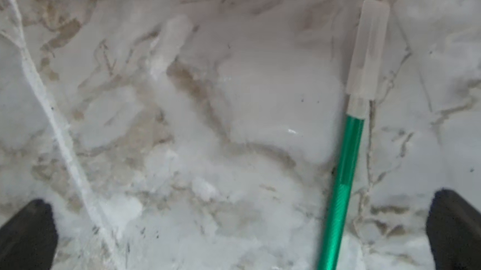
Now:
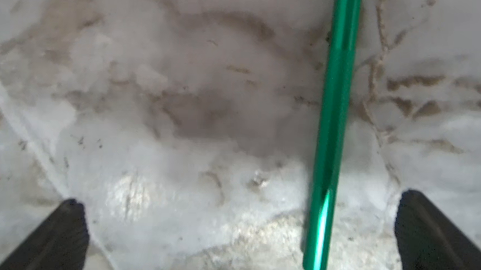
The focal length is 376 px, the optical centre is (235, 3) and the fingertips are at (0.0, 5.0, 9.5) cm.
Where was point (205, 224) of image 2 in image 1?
out of view
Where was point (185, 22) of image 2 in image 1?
[233, 148]
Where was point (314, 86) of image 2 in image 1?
[321, 206]
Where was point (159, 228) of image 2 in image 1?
out of view
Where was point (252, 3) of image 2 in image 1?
[283, 141]
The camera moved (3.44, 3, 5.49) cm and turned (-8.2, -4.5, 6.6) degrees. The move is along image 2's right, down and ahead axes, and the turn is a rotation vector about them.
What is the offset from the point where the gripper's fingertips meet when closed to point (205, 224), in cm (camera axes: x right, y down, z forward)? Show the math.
Match in image 1: out of view, so can't triangulate
Depth by eye ≈ 12.4 cm
Right of the camera ≈ -1.0 cm
Down from the camera ≈ 6.8 cm
Offset = (right, down, depth) − fingertips = (-1.0, 6.8, 12.4) − (0.0, 5.0, 9.5) = (-1.0, 1.8, 2.9) cm
Between the fingers? no
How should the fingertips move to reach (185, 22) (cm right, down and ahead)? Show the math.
Match in image 1: (233, 148)
Lens distortion: small
With the camera's turn undone = (233, 148) rotated by (8.2, 4.5, -6.6) degrees = (275, 87)
Shift in x = 275 − 185 = 90 px
Pixels from centre = 275 − 235 = 40 px
Depth = (focal length × move right − pixels from centre × move ahead) ÷ shift = (376 × 3.44 − 40 × 5.49) ÷ 90 = (1293.44 − 219.6) ÷ 90 = 1073.84 ÷ 90 = 11.9 cm
Right of the camera = (x − centre x) × depth ÷ focal length = (185 − 235) × 11.9 ÷ 376 = -1.6 cm
Down from the camera = (y − centre y) × depth ÷ focal length = (22 − 3) × 11.9 ÷ 376 = 0.6 cm
Offset = (right, down, depth) − fingertips = (-1.6, 0.6, 11.9) − (0.0, 5.0, 9.5) = (-1.6, -4.4, 2.4) cm
Between the fingers? no
